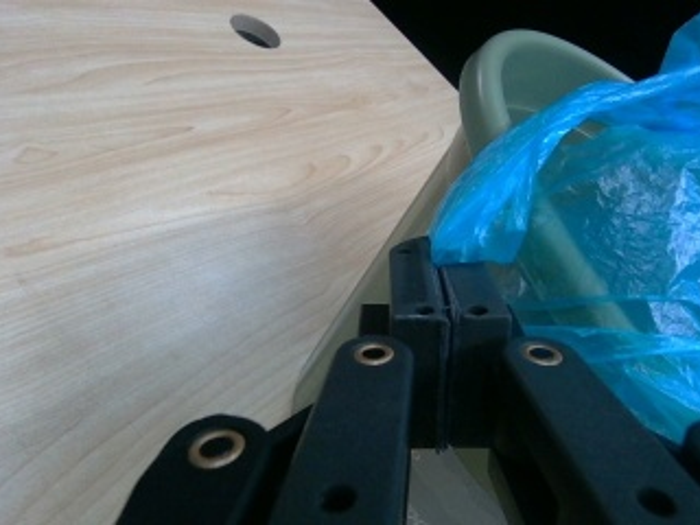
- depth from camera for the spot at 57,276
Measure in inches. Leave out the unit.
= 10
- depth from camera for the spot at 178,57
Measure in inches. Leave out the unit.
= 15
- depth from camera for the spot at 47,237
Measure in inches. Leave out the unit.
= 10
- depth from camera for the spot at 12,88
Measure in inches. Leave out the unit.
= 12
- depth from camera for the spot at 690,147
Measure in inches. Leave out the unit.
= 5
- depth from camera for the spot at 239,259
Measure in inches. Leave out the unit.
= 12
